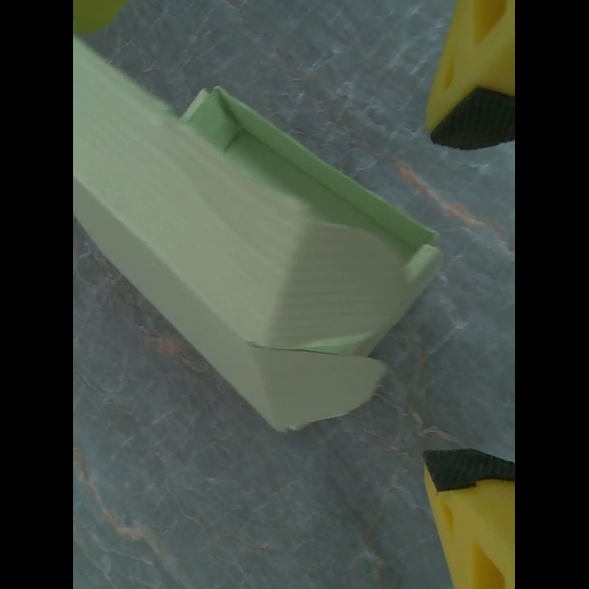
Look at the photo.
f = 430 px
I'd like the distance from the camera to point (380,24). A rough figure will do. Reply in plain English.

About 242 millimeters from the camera.

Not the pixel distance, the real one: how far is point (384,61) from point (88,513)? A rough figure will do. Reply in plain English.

Roughly 323 millimeters.

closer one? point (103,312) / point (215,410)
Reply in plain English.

Point (215,410) sits closer.

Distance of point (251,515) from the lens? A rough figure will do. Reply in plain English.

About 227 millimeters.

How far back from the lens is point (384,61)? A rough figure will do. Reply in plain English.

Roughly 238 millimeters.

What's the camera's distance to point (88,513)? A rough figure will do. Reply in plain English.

Somewhere near 262 millimeters.

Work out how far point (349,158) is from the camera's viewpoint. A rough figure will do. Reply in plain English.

238 millimeters or so.

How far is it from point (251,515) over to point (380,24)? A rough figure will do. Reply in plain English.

It comes to 282 millimeters.

